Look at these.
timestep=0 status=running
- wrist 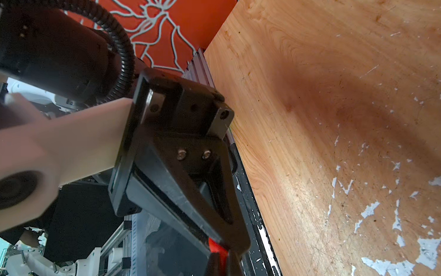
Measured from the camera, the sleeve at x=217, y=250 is 9.3 centimeters away.
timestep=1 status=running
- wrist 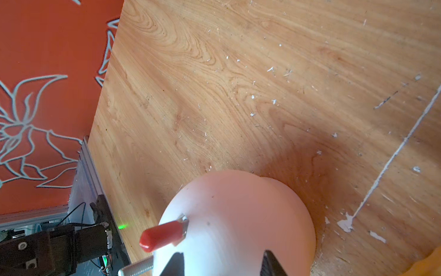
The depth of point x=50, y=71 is 49.3 centimeters.
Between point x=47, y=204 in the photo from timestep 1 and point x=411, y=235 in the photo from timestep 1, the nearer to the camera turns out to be point x=411, y=235 in the photo from timestep 1.
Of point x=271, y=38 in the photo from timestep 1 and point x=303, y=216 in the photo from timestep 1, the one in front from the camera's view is point x=303, y=216 in the photo from timestep 1.
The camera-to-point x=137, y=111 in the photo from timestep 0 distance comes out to 12.3 centimeters.
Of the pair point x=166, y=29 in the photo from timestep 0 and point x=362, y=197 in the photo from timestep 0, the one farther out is point x=166, y=29 in the photo from timestep 0.
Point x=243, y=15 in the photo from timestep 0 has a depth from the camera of 48.0 centimeters.
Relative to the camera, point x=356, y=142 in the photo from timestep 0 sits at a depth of 22.7 centimeters.
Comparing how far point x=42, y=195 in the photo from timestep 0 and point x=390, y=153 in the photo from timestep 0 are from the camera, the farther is point x=390, y=153 in the photo from timestep 0.
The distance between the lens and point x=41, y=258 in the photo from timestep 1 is 19.7 centimeters.
